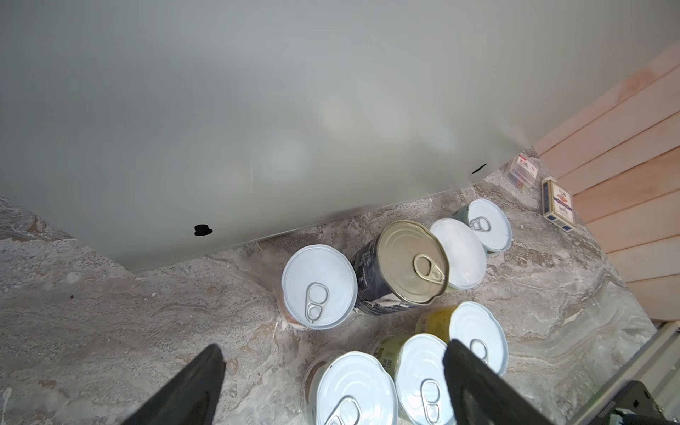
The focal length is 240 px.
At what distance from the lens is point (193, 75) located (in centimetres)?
9.7

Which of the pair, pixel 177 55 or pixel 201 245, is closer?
pixel 177 55

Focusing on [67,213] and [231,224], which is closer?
[67,213]

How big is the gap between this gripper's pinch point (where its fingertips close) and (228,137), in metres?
0.12

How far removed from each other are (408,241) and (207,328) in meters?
0.21

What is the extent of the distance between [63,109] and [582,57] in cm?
33.3

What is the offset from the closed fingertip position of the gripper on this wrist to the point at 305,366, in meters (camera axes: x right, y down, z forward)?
(-0.028, 0.095, 0.159)

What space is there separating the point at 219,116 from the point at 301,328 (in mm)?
214

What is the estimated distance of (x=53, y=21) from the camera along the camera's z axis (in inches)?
2.74

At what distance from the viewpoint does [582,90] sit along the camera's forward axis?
0.25 meters

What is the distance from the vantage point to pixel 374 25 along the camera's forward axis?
0.349ft

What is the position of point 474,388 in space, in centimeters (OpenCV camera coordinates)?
(4.4, 5.0, 7.5)

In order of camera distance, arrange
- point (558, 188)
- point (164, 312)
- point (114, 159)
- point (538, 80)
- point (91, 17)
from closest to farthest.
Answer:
point (91, 17) → point (114, 159) → point (538, 80) → point (164, 312) → point (558, 188)

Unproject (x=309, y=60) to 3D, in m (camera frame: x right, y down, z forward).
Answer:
(-0.011, -0.068, 0.109)

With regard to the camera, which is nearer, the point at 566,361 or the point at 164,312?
the point at 164,312

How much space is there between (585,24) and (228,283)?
35.5 cm

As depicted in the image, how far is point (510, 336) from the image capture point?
34.2cm

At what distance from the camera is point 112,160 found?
0.12 m

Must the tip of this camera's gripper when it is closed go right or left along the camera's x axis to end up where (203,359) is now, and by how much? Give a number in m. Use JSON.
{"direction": "left", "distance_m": 0.044}

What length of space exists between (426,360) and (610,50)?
299mm

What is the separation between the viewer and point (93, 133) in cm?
10.2

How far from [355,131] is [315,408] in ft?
0.67

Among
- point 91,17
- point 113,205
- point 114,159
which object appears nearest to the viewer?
point 91,17

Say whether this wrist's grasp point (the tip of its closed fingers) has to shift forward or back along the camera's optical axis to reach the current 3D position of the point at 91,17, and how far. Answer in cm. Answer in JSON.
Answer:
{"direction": "back", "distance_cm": 2.2}

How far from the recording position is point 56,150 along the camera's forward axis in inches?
4.04

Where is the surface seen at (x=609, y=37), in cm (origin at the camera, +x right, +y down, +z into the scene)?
(21.1, -13.0, 18.3)

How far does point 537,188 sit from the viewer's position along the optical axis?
51.0cm
